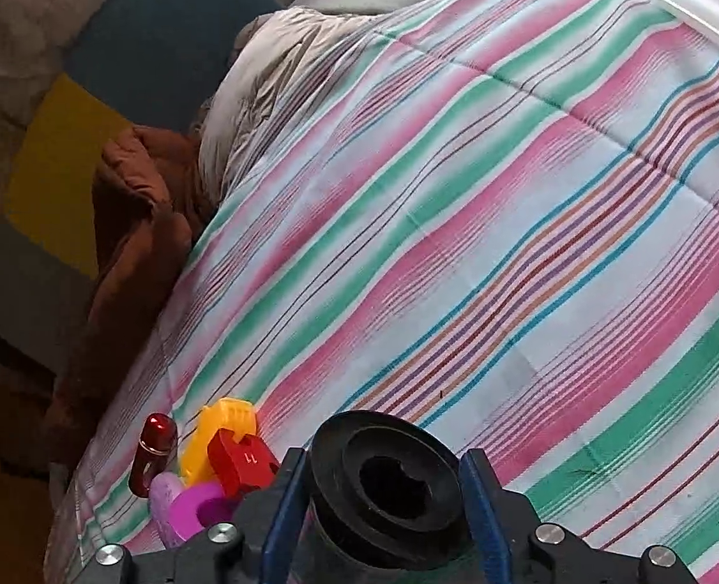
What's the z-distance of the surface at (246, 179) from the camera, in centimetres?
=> about 35.0cm
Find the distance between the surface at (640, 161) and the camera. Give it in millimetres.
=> about 132mm
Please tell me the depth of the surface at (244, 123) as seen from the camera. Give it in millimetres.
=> about 439mm
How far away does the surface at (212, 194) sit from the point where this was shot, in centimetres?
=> about 50.4cm
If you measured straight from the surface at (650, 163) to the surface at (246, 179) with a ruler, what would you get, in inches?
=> about 12.7in
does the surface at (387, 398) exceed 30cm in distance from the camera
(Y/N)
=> N
